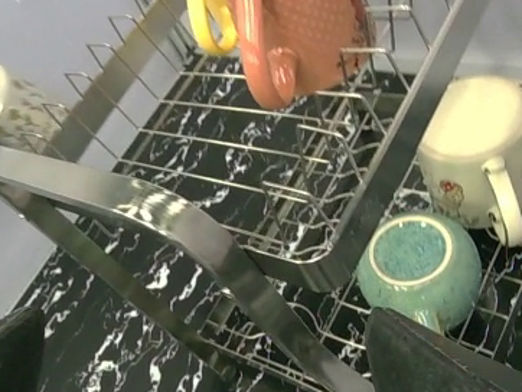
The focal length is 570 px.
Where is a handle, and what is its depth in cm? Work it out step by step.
Position in the image: (508, 219)
Edges: (490, 160), (515, 246)
Span in pixels = √((515 - 490)² + (246 - 160)²) = 90 px
Real span ≈ 8.0 cm
Distance = focal length · real span / span in pixels = 570 · 8.0 / 90 = 50.7 cm
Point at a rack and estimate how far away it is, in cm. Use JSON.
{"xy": [293, 263], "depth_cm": 25.5}
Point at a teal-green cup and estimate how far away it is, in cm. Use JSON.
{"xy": [417, 270], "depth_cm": 48.0}
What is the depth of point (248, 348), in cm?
67.4
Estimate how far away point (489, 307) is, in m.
0.568
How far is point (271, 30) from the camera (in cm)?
30.7
